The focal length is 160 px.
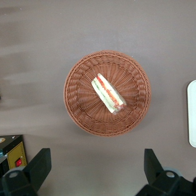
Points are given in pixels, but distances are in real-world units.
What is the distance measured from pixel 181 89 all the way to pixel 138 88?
16.4cm

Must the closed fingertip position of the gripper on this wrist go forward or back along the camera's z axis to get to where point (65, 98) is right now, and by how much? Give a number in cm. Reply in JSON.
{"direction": "forward", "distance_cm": 38.0}

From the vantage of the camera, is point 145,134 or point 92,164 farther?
point 92,164

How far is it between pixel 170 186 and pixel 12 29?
2.146 ft

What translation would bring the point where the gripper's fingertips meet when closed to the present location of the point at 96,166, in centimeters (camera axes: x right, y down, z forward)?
(-0.6, 22.2, 47.4)

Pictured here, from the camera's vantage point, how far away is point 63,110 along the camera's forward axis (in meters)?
0.607

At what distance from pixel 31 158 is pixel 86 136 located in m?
0.245

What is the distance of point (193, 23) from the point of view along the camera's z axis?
51.7cm

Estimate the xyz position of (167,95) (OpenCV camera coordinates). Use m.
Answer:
(0.255, -0.010, 0.565)

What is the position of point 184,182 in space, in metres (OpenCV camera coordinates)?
(0.056, 0.055, 0.098)

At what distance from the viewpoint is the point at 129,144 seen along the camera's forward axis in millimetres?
610

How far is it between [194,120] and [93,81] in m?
0.408

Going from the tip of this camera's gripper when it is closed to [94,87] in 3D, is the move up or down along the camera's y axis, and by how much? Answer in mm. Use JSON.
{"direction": "up", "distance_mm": 89}

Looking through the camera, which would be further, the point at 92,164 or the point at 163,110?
the point at 92,164

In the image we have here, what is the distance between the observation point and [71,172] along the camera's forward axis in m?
0.651

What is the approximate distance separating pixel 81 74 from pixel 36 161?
45.4 cm

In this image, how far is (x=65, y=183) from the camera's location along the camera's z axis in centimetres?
66.1

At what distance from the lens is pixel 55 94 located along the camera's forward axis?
0.599 m

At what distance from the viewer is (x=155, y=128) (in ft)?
1.938

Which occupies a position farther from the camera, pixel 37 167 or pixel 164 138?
pixel 164 138

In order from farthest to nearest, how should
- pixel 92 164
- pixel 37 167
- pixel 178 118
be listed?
pixel 92 164 → pixel 178 118 → pixel 37 167

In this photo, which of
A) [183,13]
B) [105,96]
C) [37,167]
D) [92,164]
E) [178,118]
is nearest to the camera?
[37,167]

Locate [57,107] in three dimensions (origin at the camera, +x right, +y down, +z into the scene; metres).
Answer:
(-0.150, 0.036, 0.607)

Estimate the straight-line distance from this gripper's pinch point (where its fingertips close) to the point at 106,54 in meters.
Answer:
0.391

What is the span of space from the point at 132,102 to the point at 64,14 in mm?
383

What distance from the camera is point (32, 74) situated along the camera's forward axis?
0.593 m

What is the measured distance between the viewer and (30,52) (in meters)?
0.580
